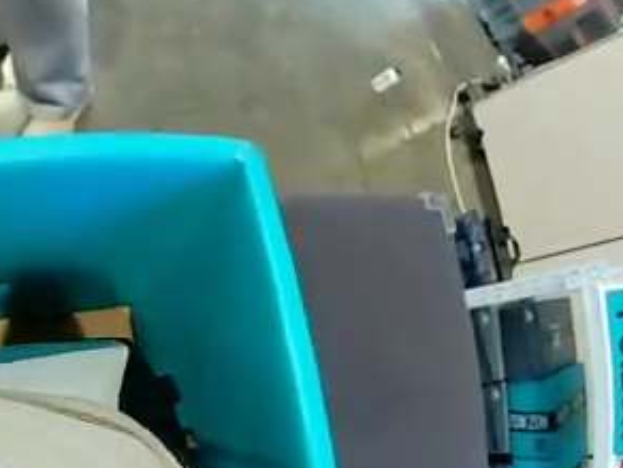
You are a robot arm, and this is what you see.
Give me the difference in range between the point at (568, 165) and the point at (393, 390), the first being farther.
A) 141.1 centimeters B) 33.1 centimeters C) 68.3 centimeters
A
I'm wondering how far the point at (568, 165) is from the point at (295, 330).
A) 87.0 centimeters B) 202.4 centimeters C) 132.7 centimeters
B
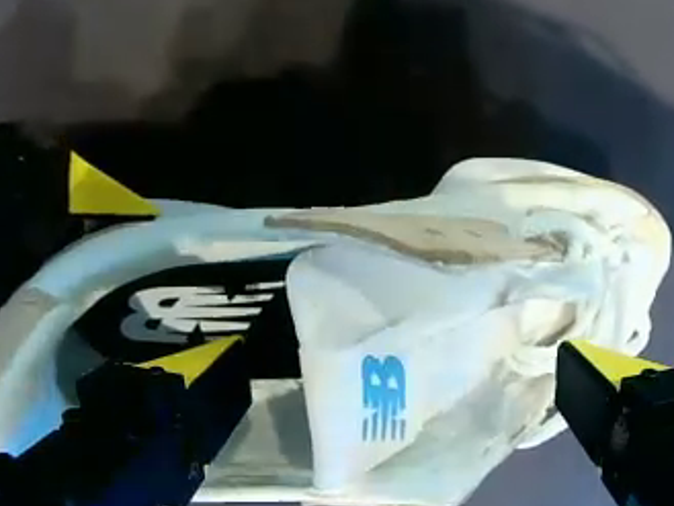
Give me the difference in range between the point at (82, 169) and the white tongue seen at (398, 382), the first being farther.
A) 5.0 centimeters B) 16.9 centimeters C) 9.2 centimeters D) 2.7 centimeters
D
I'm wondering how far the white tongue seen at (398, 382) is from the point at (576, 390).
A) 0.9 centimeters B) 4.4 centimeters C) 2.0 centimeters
B
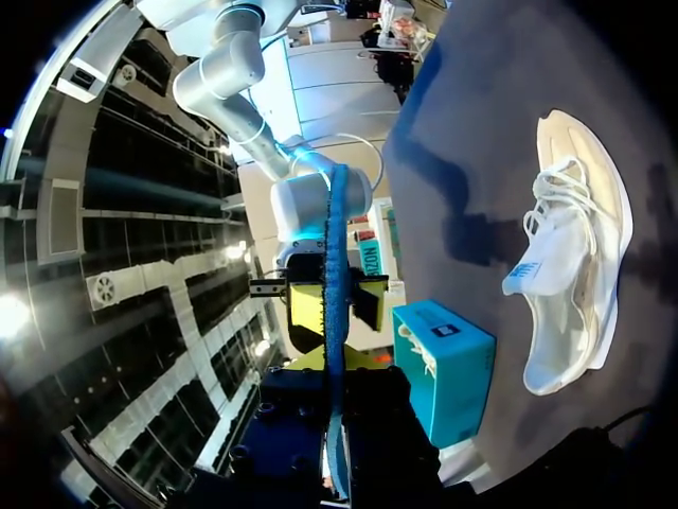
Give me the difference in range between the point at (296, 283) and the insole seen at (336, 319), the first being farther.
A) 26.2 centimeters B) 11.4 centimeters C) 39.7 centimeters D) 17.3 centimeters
B
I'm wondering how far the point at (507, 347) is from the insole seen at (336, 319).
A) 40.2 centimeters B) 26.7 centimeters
A
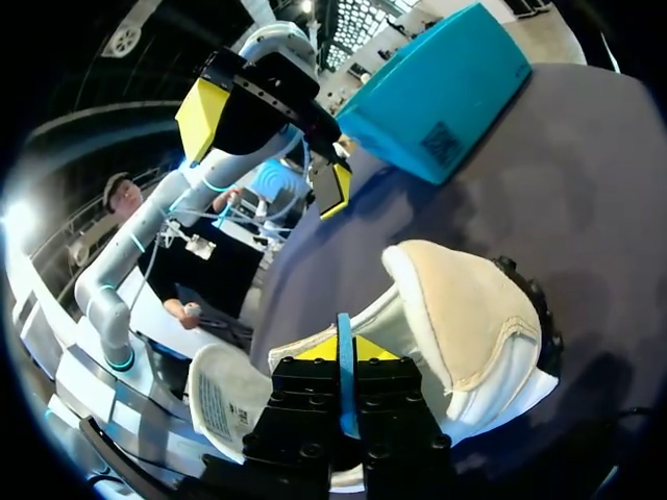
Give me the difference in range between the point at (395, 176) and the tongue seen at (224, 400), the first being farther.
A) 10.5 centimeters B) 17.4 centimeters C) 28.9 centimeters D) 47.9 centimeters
C
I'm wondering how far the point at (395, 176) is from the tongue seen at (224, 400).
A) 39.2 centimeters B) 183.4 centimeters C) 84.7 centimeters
A
